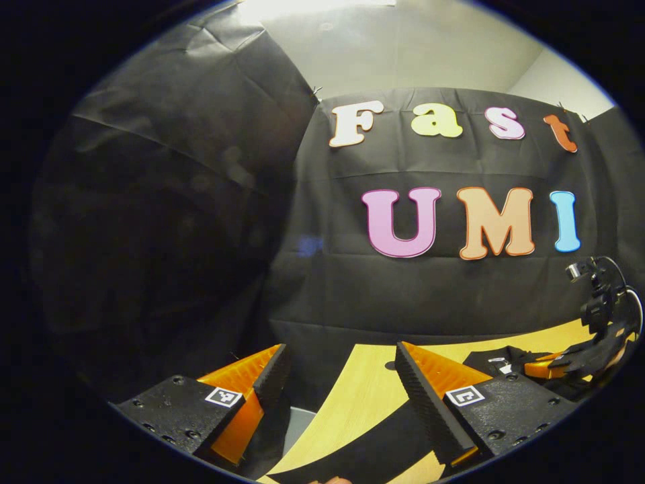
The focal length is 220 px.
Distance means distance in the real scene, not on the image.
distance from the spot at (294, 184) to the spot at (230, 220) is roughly 0.45m
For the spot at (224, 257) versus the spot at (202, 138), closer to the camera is the spot at (202, 138).
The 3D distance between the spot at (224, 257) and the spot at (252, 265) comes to 0.17m.
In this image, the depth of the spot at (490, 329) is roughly 0.57m.
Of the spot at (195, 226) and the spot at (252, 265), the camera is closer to the spot at (195, 226).
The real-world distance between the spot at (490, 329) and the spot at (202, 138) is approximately 1.16m.
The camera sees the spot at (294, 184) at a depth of 0.93m.
